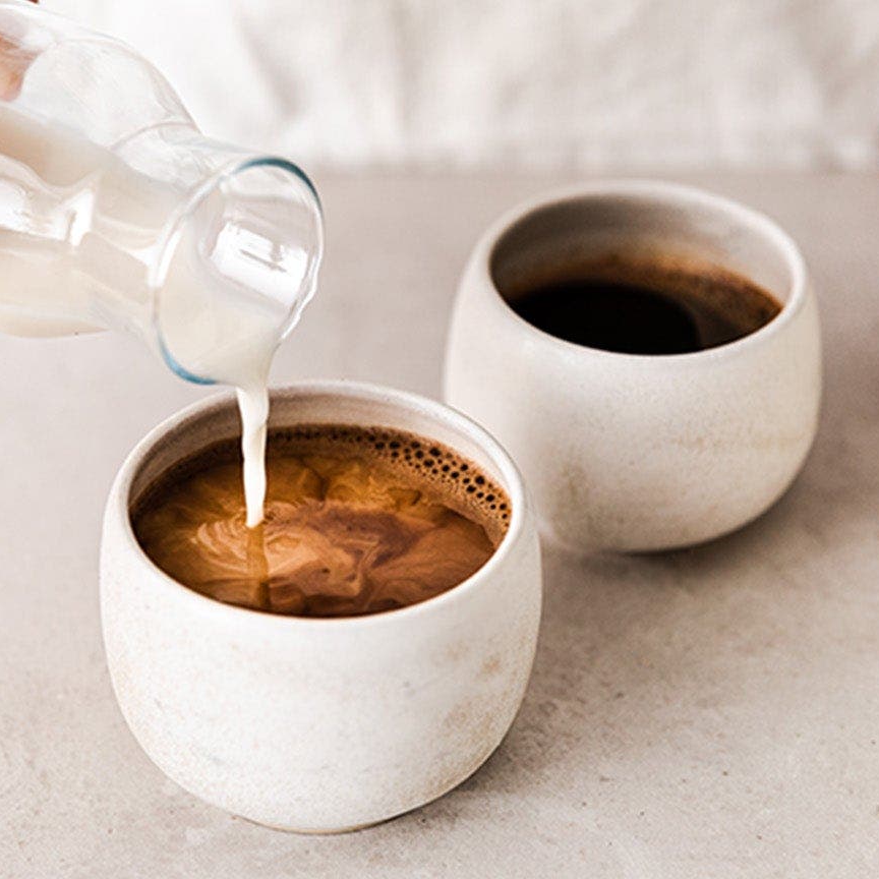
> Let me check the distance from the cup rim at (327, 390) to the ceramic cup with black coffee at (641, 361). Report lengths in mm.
71 millimeters.
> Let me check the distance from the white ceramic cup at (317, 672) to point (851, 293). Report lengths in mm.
282 millimeters.
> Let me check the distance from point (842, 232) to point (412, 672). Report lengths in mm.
303 millimeters.
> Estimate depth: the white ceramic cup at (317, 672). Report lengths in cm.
48.1 centimeters.
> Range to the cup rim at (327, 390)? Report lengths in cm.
55.1 centimeters.
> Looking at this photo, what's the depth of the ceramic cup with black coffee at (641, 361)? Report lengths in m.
0.552 meters.
